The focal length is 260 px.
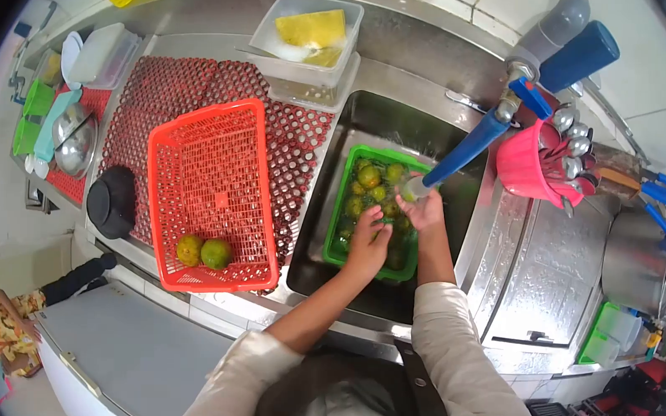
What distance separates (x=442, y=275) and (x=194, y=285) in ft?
1.428

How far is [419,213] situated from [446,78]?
0.282m

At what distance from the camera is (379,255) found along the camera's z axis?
1.184 feet

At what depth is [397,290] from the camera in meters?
0.698

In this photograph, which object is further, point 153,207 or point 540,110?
point 153,207

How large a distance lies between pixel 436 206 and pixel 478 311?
0.244 metres

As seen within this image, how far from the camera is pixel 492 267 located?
43.7 centimetres

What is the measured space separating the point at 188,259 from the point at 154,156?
204 mm

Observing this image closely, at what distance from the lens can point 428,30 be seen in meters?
0.295

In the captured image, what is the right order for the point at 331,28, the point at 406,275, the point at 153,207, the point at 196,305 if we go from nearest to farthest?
1. the point at 331,28
2. the point at 153,207
3. the point at 406,275
4. the point at 196,305

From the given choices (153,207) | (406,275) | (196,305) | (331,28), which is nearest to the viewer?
(331,28)

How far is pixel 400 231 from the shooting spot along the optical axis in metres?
0.672

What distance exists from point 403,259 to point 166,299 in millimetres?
1724

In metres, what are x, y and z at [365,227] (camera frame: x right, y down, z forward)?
(0.050, 0.030, 0.396)

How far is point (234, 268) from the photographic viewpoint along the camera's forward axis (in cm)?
46.5

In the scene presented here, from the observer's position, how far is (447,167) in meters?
0.254

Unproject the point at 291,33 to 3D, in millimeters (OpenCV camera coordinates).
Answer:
(-69, -275, 330)

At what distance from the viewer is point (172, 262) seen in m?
0.417

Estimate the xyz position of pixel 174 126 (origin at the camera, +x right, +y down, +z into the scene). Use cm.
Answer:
(-28.0, -14.8, 37.3)

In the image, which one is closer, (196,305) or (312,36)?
(312,36)

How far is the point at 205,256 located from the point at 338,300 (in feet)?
0.795

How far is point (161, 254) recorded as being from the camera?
384mm

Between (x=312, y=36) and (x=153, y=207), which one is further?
(x=153, y=207)
